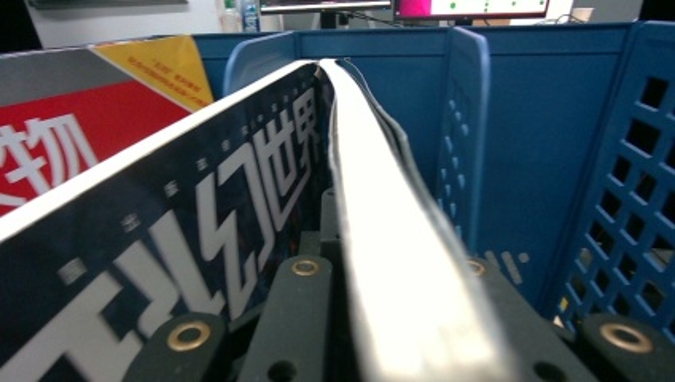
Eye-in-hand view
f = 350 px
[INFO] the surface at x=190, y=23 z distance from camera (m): 1.242
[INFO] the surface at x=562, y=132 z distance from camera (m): 0.184
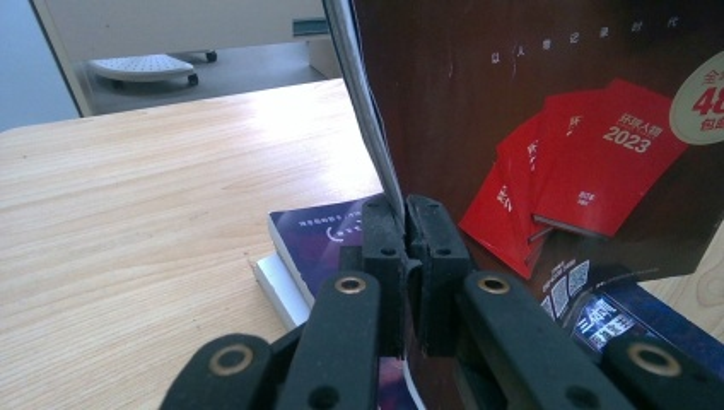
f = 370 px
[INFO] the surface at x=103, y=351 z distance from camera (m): 0.197
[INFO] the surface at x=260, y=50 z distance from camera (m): 2.170
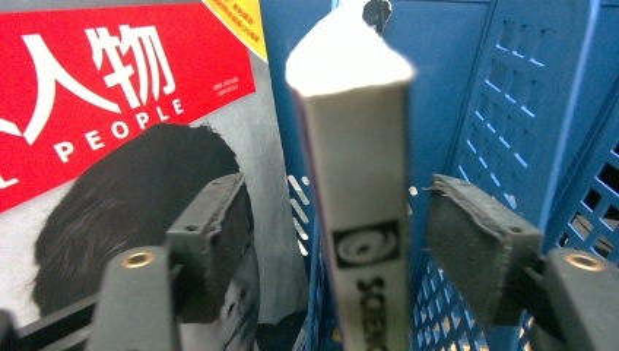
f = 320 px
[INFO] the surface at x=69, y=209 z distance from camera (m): 0.101
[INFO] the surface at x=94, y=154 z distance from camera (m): 0.107
